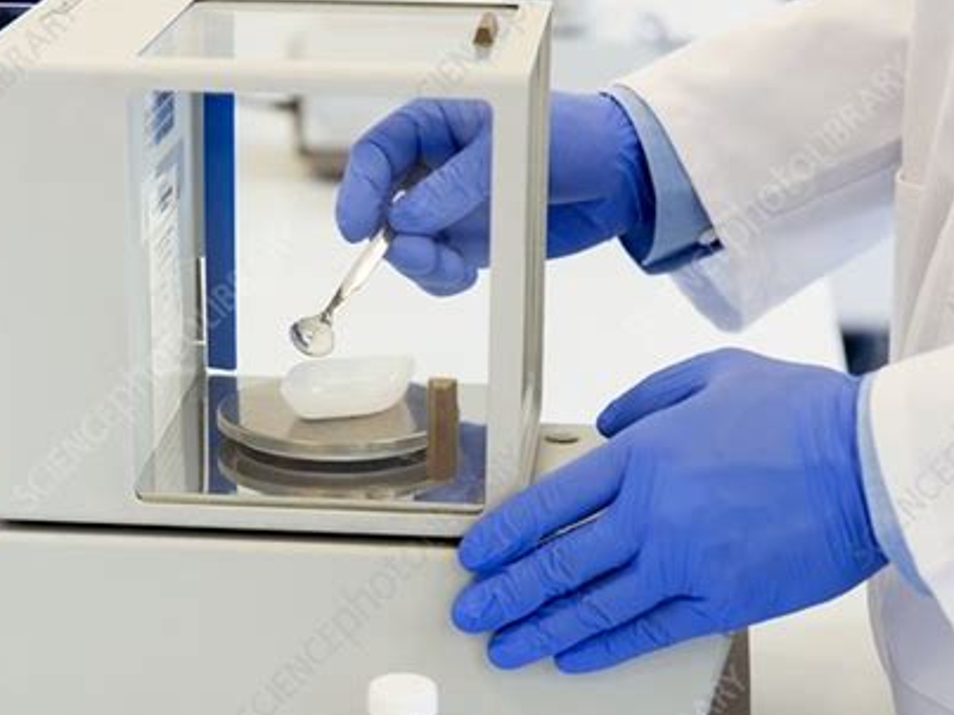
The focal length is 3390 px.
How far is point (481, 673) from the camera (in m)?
1.146
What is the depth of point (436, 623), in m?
1.142
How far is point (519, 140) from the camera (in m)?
1.115
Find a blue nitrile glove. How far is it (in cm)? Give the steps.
Position in the image: (678, 519)
Opposite edges: (460, 623), (853, 429)
Size in pixels = √((853 − 460)² + (623 − 429)²) = 438 px
True size ≈ 14.5 cm
Distance = focal length × true size ÷ size in pixels = 3390 × 14.5 ÷ 438 = 112.2 cm
